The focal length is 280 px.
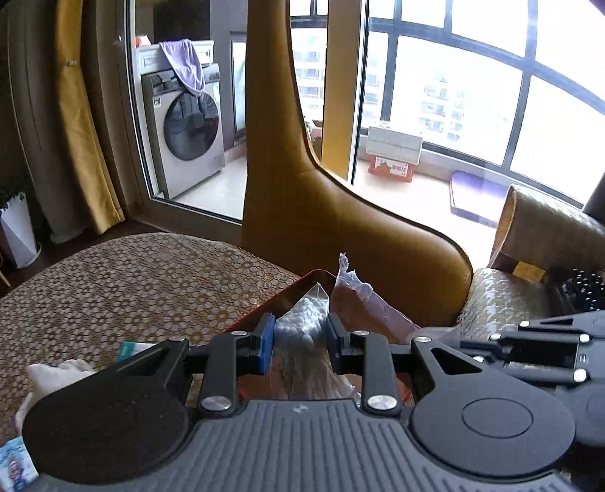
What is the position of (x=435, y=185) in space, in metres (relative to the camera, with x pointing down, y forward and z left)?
(-0.516, 1.978, -1.053)

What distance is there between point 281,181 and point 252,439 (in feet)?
2.117

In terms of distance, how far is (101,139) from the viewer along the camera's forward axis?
1.103 metres

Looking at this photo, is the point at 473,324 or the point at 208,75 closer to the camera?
the point at 473,324

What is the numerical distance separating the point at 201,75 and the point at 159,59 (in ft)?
1.008

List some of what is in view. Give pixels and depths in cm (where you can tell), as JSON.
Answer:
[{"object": "tissue pack", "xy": [129, 346], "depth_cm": 28.9}, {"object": "red box", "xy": [264, 308]}]

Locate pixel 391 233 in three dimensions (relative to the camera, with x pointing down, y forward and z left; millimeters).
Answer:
(-41, 601, -201)

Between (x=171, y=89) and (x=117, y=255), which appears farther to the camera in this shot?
(x=171, y=89)

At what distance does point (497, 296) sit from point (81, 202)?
1.763 meters

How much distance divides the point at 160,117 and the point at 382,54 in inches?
64.52

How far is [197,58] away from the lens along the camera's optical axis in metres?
1.348

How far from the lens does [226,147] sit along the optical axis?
199.9 cm

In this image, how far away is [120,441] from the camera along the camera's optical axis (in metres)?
0.045

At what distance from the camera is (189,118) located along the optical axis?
1.515 m

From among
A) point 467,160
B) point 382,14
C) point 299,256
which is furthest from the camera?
point 467,160

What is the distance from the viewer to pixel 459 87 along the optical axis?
161.8cm

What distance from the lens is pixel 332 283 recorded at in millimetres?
344

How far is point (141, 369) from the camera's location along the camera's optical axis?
0.248 feet
